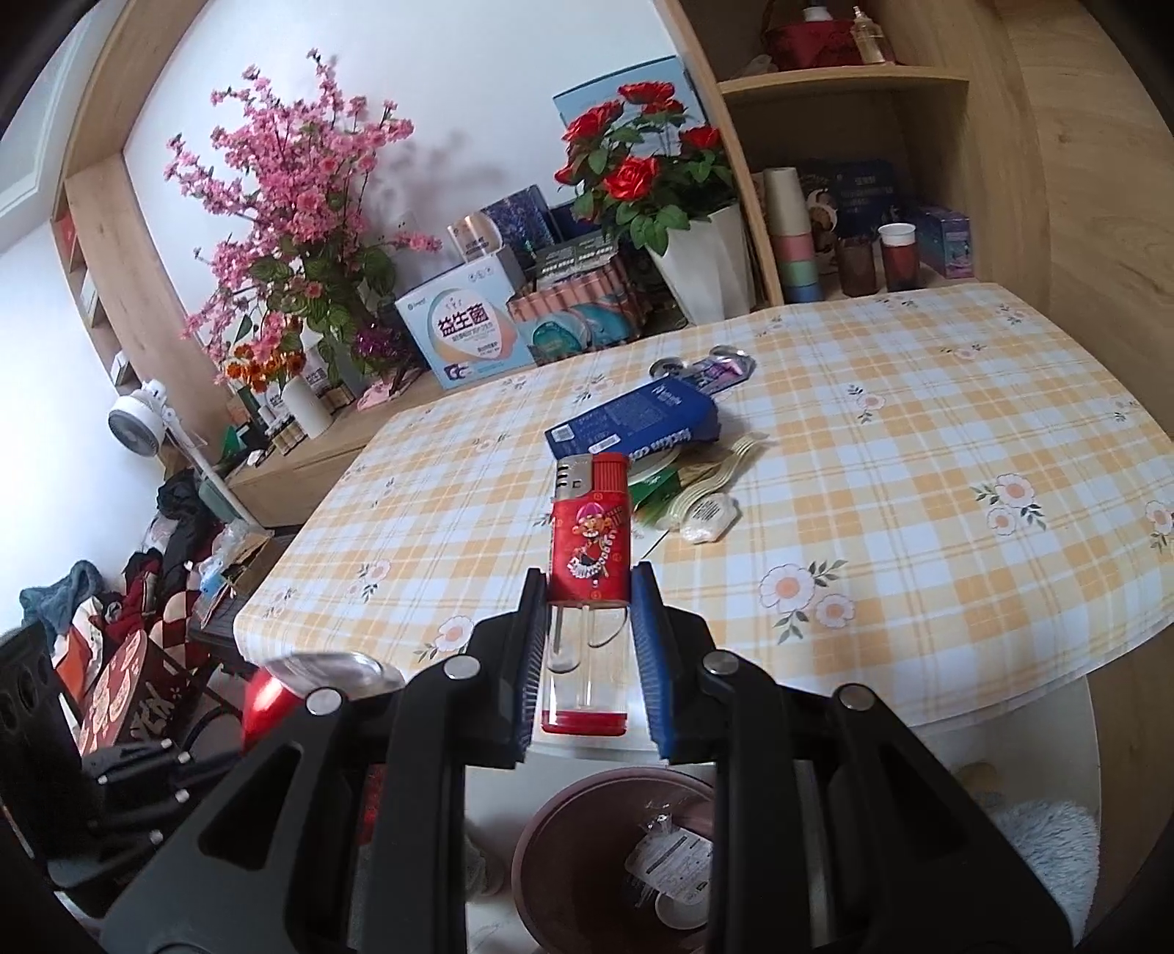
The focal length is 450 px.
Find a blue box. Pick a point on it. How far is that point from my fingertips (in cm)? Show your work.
Where the fingertips would meet: at (591, 595), depth ≈ 12.9 cm
Blue box: at (635, 423), depth ≈ 41.5 cm
Forward = object depth - fingertip depth = 41.5 - 12.9 = 28.6 cm
Right of the fingertips ≈ 4.3 cm
Down from the fingertips ≈ -8.0 cm
Distance = √(forward² + right² + down²) = √(28.6² + 4.3² + (-8.0)²) = 30.0 cm
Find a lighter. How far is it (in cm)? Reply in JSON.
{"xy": [591, 558], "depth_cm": 12.5}
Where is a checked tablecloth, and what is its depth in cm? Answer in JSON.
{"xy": [918, 456], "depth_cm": 30.9}
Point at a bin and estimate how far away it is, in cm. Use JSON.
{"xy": [558, 845], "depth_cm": 40.4}
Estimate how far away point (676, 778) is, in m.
0.389
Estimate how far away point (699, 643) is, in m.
0.089
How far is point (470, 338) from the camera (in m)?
0.883
